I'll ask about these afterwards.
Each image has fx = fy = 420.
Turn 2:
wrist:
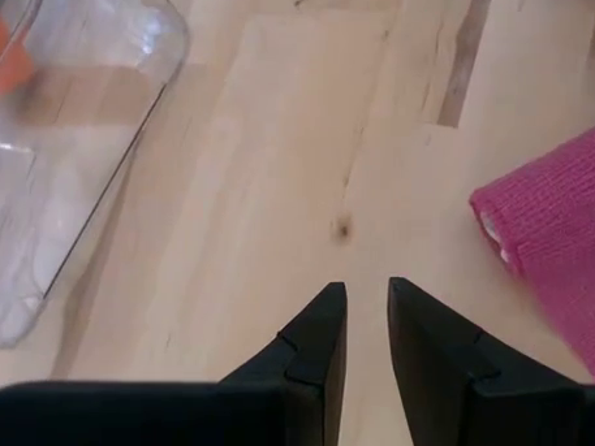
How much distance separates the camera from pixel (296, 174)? 0.211 m
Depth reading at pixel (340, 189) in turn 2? 0.201 m
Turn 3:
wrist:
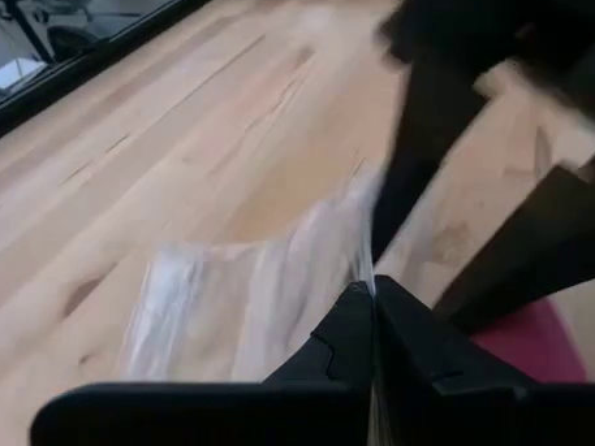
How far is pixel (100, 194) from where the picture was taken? 0.299 m
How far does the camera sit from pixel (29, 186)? 0.326 m
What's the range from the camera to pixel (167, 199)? 0.278 m
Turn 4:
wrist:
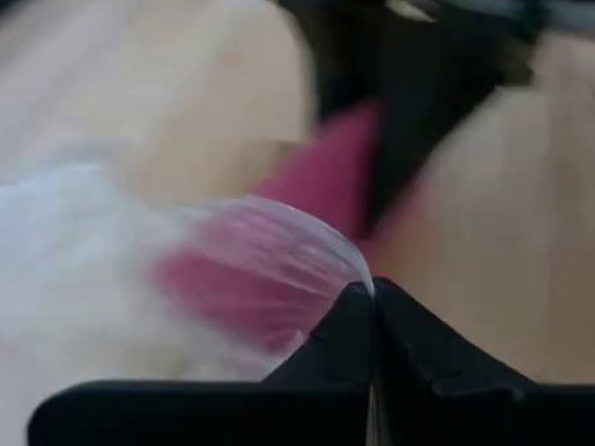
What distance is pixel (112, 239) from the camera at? 0.215 m
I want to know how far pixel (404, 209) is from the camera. 0.183 m
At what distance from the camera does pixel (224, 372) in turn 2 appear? 0.201 m
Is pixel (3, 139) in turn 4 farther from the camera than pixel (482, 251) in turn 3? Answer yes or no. yes
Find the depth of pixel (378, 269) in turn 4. 0.169 m
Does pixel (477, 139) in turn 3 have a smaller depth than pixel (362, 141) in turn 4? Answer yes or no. no
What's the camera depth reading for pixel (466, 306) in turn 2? 0.167 m
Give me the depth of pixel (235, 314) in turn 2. 0.206 m
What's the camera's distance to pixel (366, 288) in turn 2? 0.185 m
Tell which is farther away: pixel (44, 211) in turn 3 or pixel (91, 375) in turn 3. pixel (44, 211) in turn 3
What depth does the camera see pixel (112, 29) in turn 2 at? 0.288 m
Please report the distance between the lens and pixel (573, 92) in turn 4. 0.202 m
